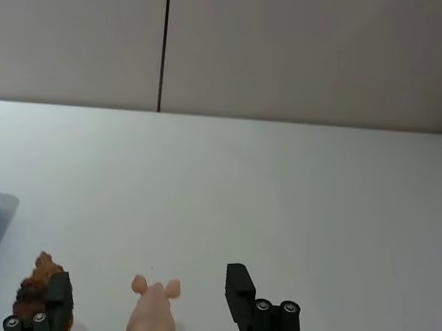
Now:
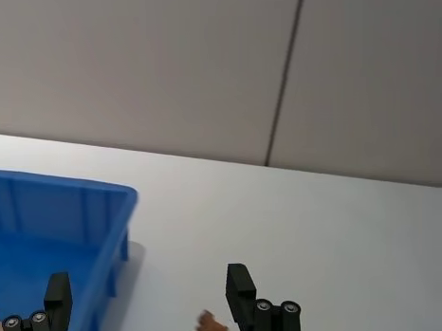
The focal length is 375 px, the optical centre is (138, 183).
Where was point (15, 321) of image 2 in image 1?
on the gripper
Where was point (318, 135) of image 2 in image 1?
[203, 78]
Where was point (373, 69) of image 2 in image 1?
[248, 9]
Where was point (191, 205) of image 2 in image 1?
[74, 154]
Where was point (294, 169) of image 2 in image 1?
[184, 114]
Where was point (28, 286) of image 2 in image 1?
out of view
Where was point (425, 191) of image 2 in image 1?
[300, 129]
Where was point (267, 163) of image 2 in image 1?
[158, 108]
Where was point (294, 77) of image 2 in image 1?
[175, 17]
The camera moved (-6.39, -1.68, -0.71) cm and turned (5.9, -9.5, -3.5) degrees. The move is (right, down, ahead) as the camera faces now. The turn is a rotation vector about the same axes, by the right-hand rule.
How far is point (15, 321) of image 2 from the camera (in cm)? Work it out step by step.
Match in image 1: it moves with the camera, so can't triangulate
Depth by eye ≈ 14.0 cm
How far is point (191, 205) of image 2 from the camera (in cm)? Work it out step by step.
Match in image 1: (74, 154)
Lens distortion: small
Corrected for the turn = (74, 154) rotated by (-5.9, 9.5, 3.5) degrees = (138, 191)
Disparity in x = 138 − 191 = -53 px
Pixels from centre = 138 − 138 = 0 px
Depth = (focal length × move right − pixels from centre × move ahead) / disparity = (375 × (-6.39) − 0 × (-0.71)) / (-53) = (-2396.25 − 0) / (-53) = -2396.25 / (-53) = 45.2 cm
